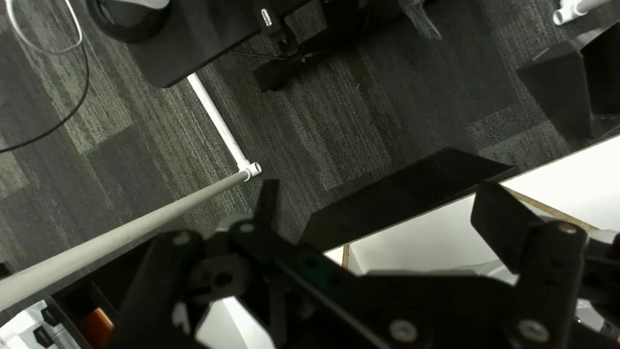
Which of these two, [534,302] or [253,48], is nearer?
[534,302]

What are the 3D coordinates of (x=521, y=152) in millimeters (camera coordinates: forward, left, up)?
(1087, -642, 73)

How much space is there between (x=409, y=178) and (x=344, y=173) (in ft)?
0.824

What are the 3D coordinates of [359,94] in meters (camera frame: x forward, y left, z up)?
(1.124, -0.151, 0.258)

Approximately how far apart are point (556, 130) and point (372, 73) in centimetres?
57.6

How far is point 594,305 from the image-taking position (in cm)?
11.8

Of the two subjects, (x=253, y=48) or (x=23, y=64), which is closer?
(x=253, y=48)

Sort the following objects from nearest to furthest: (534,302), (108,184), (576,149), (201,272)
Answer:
(534,302), (201,272), (576,149), (108,184)

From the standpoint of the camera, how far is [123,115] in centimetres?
124.2

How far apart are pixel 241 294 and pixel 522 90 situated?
1.182 metres

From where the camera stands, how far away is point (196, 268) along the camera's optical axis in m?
0.097

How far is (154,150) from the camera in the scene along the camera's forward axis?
1249 mm

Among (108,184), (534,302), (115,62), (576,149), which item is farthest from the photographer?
(108,184)

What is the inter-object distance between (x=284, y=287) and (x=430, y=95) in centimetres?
110.6

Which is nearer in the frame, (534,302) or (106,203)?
(534,302)

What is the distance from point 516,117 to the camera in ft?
3.518

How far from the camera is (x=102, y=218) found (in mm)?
1321

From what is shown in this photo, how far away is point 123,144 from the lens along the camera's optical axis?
1260 mm

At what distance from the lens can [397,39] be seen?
42.57 inches

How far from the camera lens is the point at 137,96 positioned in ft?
4.019

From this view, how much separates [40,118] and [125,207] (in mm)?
442

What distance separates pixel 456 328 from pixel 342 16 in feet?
3.316

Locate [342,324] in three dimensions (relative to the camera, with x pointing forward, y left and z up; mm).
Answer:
(74, -7, -31)
